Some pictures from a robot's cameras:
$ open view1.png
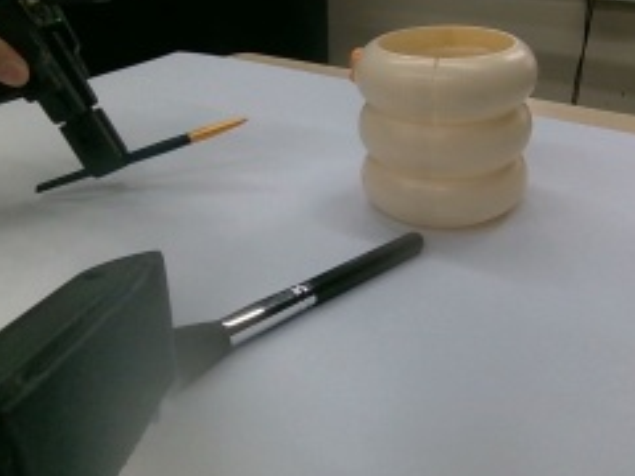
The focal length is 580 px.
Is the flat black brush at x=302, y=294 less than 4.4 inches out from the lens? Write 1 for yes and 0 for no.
0
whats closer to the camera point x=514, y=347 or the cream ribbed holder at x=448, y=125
Point x=514, y=347
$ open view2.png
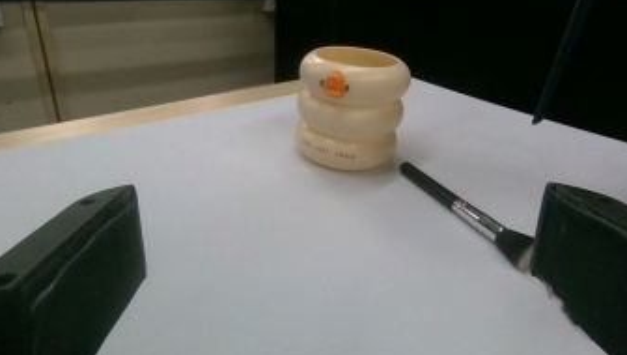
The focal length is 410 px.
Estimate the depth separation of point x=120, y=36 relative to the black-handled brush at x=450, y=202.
41.8 inches
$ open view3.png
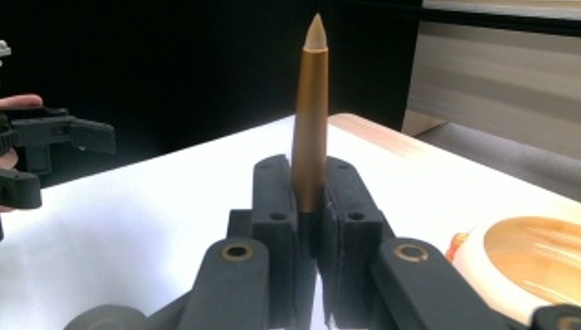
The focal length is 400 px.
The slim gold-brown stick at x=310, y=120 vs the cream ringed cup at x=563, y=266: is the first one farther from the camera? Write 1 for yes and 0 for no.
0
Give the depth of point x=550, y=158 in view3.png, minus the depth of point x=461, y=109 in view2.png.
40.9 inches
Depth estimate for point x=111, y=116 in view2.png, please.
19.6 inches
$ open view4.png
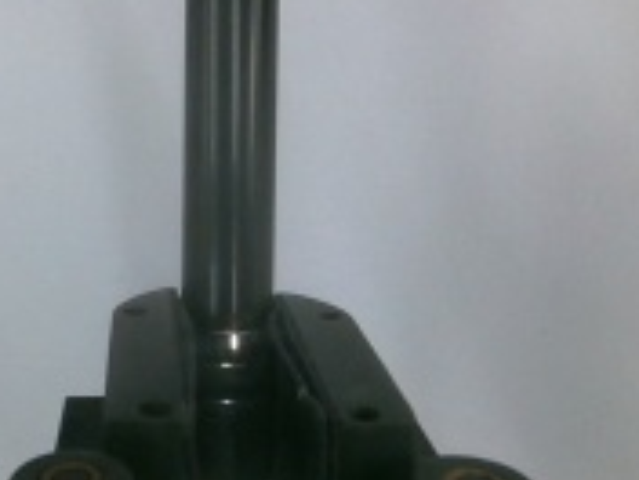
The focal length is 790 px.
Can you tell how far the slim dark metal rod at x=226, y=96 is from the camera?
3.4 inches
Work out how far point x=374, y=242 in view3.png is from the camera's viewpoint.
3.0 inches
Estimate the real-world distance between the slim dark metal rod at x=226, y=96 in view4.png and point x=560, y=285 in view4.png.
4.9 inches
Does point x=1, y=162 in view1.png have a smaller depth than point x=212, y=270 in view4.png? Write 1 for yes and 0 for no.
0
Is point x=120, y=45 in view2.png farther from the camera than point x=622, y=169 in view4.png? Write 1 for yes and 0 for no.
1
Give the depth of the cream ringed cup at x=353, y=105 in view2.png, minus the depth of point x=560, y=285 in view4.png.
6.2 inches
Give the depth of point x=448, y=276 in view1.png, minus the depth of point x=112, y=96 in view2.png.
-46.2 inches
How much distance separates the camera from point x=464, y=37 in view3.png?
60.1 inches
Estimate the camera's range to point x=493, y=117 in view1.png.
11.5 inches
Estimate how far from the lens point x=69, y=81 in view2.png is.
53.0 inches
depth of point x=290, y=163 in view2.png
15.4 inches
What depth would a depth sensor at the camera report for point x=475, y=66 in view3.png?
60.2 inches
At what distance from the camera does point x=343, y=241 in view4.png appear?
7.6 inches
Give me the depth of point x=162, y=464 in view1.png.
8.5 inches
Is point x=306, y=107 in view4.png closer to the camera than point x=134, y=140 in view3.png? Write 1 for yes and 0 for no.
1
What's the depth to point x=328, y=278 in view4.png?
7.5 inches
